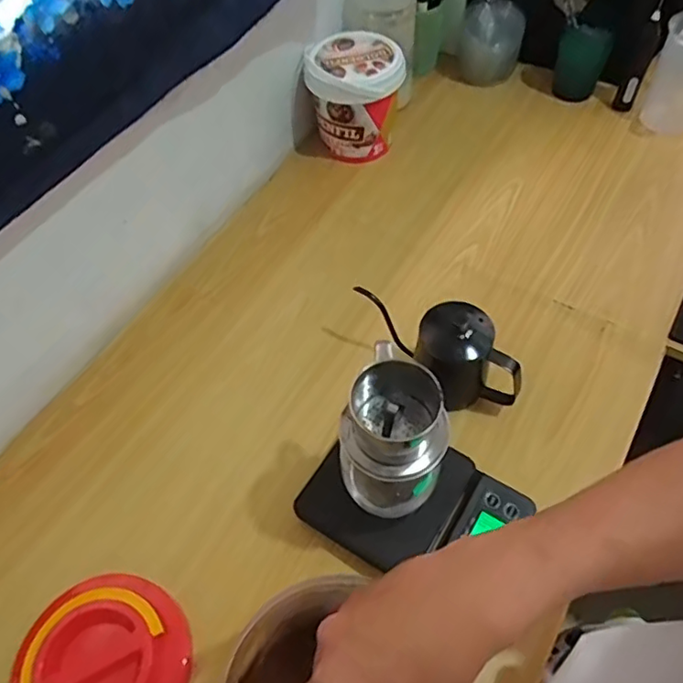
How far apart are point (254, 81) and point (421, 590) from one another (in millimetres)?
596

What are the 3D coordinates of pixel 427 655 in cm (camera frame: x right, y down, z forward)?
(4.2, 15.5, 28.4)

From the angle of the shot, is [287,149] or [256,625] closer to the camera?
[256,625]

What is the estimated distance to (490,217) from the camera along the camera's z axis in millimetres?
766

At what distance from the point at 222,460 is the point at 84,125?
0.364 metres

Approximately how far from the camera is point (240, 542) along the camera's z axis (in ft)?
1.802

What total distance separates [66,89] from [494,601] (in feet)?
1.720

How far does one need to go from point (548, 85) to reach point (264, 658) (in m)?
0.893

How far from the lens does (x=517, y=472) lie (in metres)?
0.589

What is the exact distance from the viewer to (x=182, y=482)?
2.100ft

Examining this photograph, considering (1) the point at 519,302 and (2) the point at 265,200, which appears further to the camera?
(2) the point at 265,200

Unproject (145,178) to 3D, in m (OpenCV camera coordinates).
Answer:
(-0.209, -0.174, 0.615)

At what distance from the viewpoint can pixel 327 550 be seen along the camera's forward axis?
534 millimetres

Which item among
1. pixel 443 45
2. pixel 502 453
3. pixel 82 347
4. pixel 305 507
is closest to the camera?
pixel 305 507

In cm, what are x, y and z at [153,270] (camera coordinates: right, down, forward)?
(-22.4, -8.4, 68.7)

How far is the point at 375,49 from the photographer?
759mm

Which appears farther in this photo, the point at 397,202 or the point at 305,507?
the point at 397,202

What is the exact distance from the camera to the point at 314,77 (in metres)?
0.727

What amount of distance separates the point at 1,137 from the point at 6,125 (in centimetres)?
1.1

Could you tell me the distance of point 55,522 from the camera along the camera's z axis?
23.18 inches

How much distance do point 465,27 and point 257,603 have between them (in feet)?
2.771

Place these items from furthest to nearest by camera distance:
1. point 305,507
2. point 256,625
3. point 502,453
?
point 502,453 > point 305,507 > point 256,625

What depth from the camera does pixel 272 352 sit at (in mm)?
671
